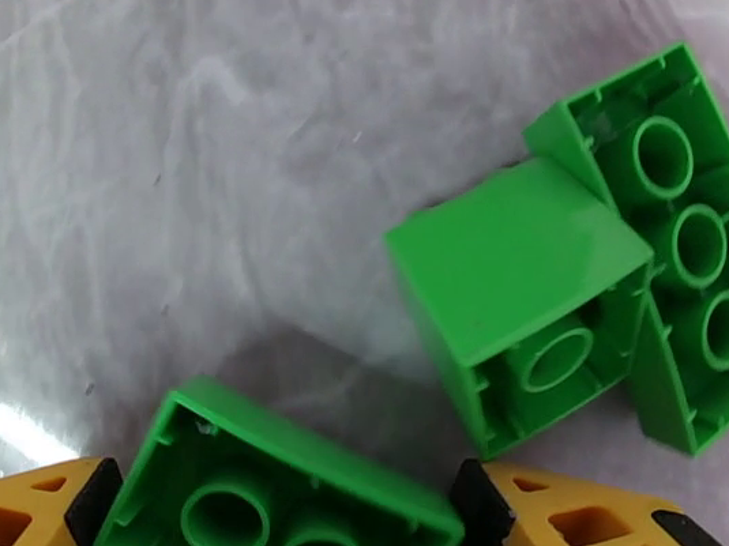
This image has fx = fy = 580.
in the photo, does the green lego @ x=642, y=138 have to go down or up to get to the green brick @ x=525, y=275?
down
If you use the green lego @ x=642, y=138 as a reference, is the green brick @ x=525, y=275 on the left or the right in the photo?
left
